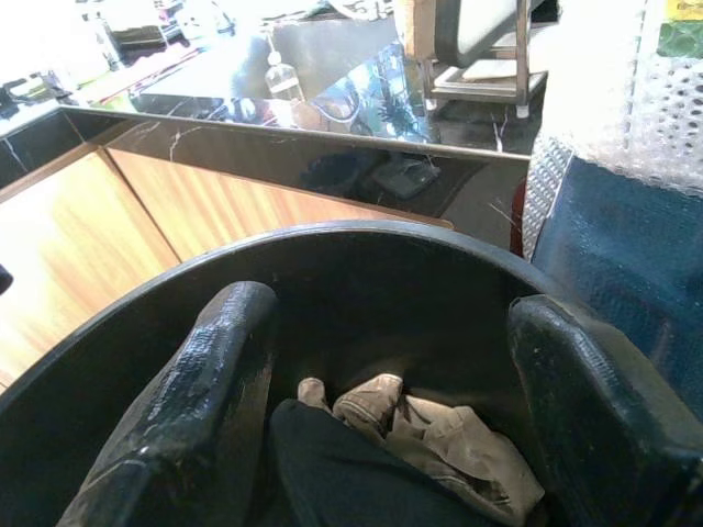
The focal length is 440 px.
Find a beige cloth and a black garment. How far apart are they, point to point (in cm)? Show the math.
Beige cloth: at (445, 441), depth ≈ 27.7 cm
Black garment: at (341, 480), depth ≈ 25.3 cm
Gap in the image plane ≈ 6.6 cm
Depth gap = 27.7 − 25.3 = 2.4 cm
Straight-line distance = √(gap in the image plane² + depth gap²) = √(6.6² + 2.4²) = 7.0 cm
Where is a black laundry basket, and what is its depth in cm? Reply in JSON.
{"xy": [409, 301], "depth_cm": 25.1}
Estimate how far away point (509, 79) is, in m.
0.454
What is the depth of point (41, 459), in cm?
23.6
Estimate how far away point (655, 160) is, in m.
0.209
